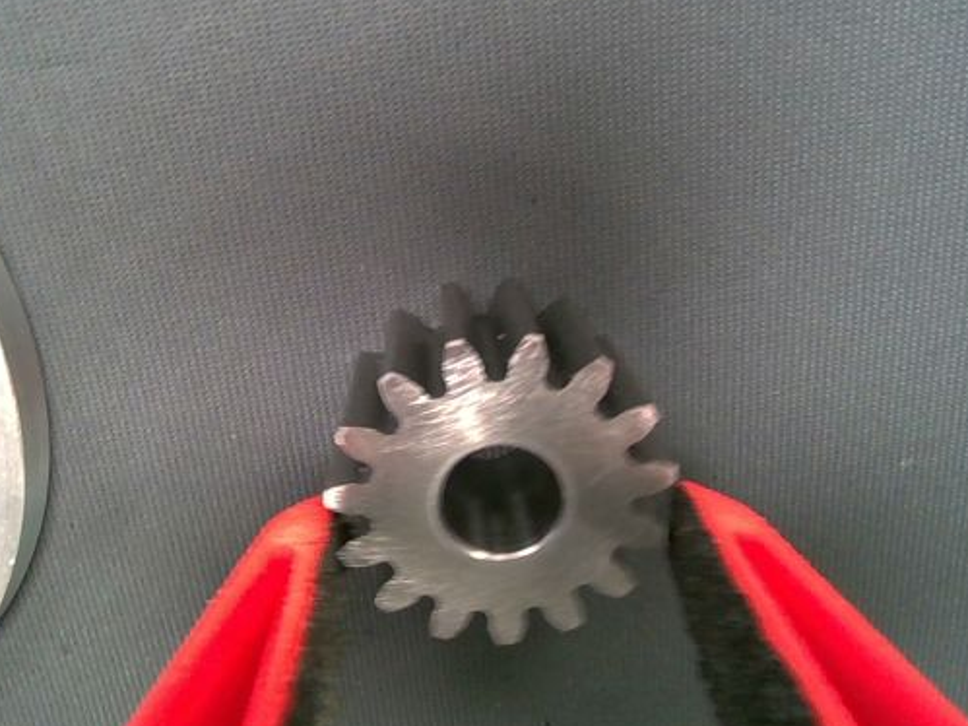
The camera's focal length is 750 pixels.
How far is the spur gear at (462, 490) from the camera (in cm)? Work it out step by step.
Physical size ≈ 3.6 cm
Opposite edges: (364, 566), (616, 375)
Apparent size = sqrt((616 - 364)^2 + (566 - 375)^2) = 316 px
Distance = focal length * physical size / apparent size = 750 * 3.6 / 316 = 8.5 cm
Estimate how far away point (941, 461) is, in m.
0.12
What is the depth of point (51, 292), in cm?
10.3
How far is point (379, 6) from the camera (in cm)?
9.2
